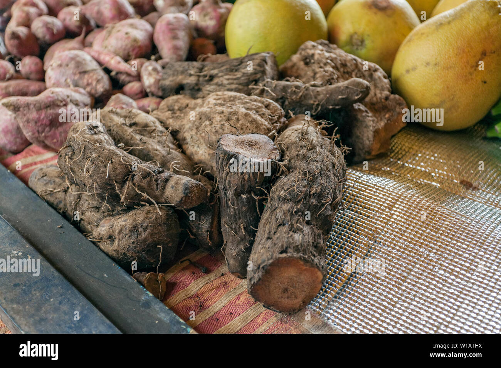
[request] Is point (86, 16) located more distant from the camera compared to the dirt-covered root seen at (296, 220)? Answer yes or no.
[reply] yes
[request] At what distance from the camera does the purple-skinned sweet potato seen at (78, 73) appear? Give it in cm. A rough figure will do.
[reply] 93 centimetres from the camera.
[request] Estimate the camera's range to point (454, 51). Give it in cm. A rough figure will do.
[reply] Its depth is about 77 centimetres.
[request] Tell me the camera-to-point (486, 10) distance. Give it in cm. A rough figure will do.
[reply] Somewhere near 76 centimetres.
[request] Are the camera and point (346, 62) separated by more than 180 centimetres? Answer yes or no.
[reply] no
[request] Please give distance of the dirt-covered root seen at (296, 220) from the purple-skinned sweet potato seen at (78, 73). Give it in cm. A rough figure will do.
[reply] Roughly 56 centimetres in a straight line.
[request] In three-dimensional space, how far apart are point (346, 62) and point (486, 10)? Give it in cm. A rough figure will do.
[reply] About 21 centimetres apart.
